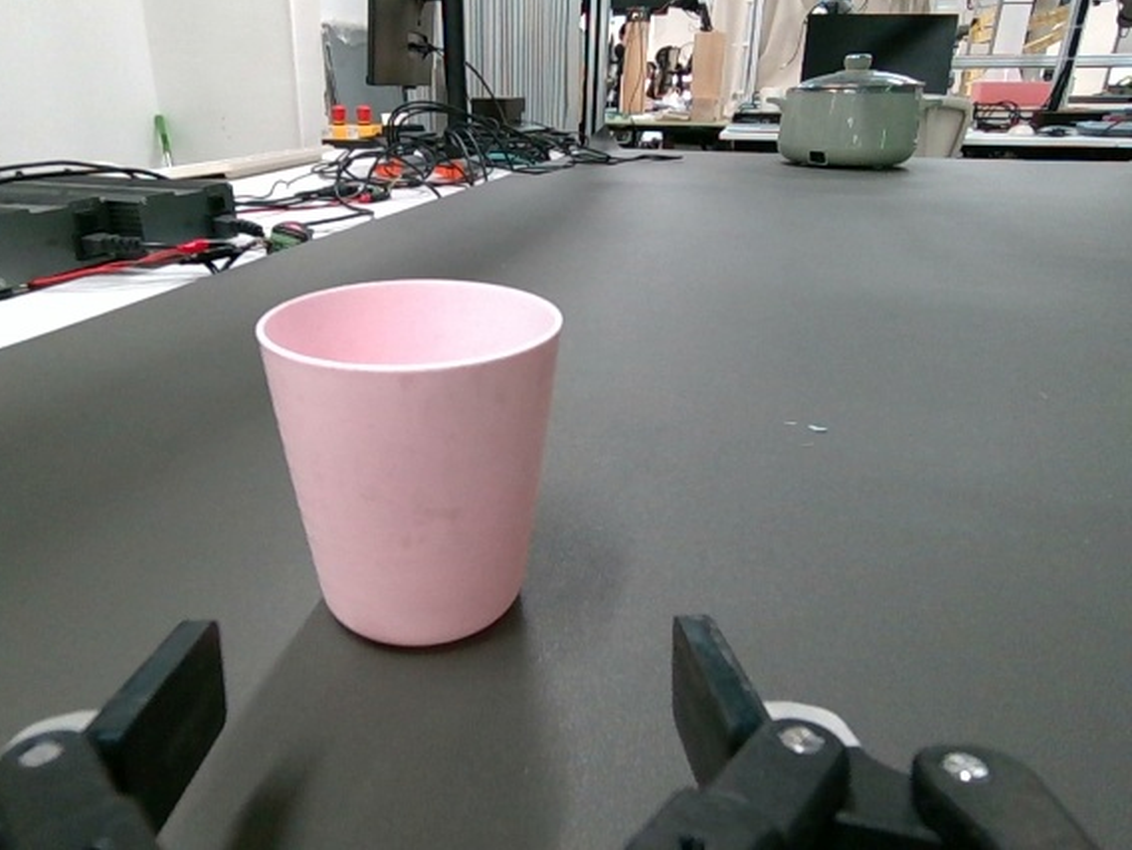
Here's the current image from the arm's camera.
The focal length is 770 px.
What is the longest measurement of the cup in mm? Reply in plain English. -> The estimate for the length of the cup is 102 millimetres.
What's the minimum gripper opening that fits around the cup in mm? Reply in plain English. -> The true width of the cup is 61 millimetres.
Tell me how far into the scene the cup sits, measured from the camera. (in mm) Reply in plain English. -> Judging by eye, the cup is 169 millimetres from the camera.
